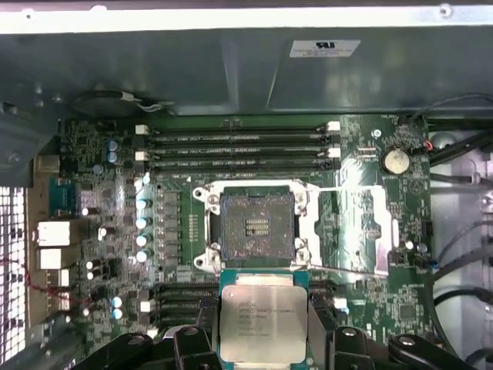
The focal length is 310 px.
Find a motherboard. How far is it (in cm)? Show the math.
Location: (183, 200)
Edge pixels: (88, 235), (430, 225)
Size in the image = √((430 − 88)² + (235 − 225)²) = 342 px
Real size ≈ 27.8 cm
Depth = focal length × real size ÷ size in the image = 310 × 27.8 ÷ 342 = 25.2 cm
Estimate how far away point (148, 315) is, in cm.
23.0
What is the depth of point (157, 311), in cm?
23.7
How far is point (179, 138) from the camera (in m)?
0.25
